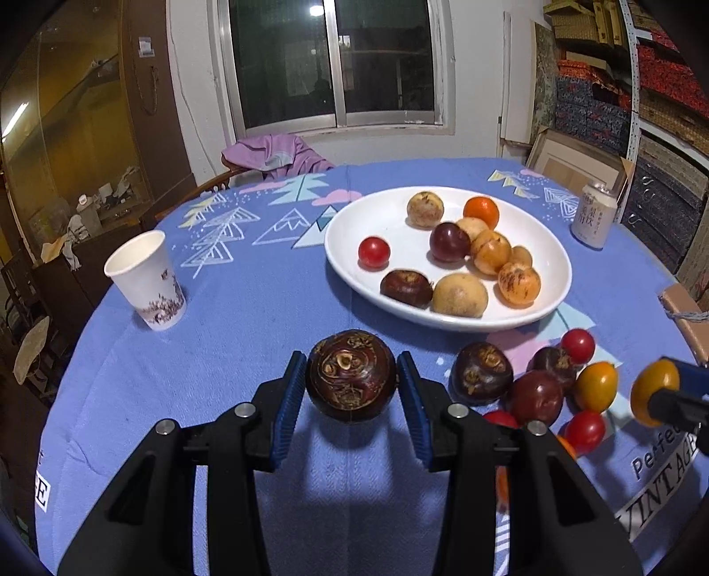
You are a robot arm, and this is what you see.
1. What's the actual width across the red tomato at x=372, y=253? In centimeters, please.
~3.0 centimeters
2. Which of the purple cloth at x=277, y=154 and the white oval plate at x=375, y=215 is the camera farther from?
the purple cloth
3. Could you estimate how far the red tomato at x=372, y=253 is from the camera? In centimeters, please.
~24.5 centimeters
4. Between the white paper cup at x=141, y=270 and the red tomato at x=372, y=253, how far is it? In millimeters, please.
~211 millimeters
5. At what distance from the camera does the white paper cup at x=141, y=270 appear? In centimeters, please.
~18.5 centimeters
